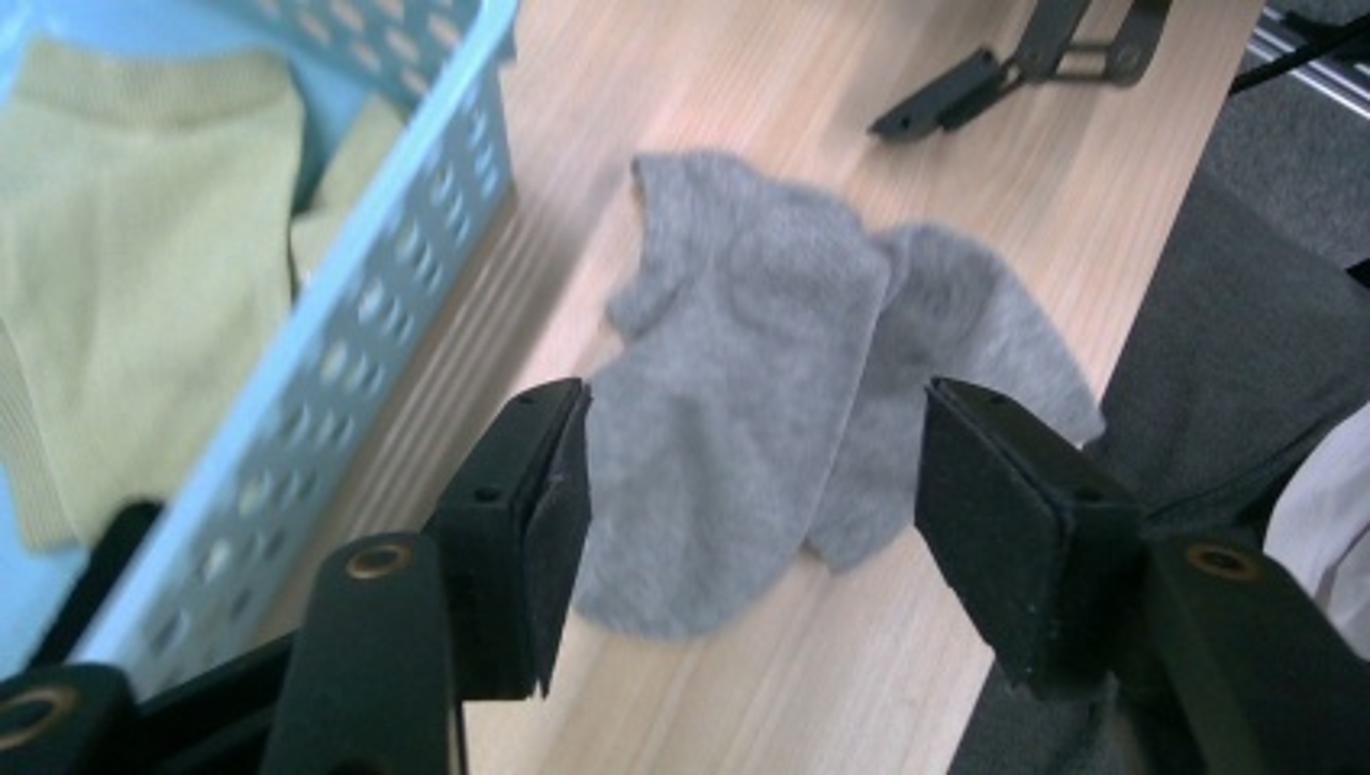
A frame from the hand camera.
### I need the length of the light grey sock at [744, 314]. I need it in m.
Looks like 0.139 m.

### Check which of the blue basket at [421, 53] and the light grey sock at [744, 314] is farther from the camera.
The light grey sock is farther.

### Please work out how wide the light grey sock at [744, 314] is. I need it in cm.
Just about 7.6 cm.

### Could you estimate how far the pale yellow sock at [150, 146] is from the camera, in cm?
18.3 cm.

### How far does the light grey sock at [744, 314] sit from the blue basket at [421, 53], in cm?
Straight line: 11.1 cm.

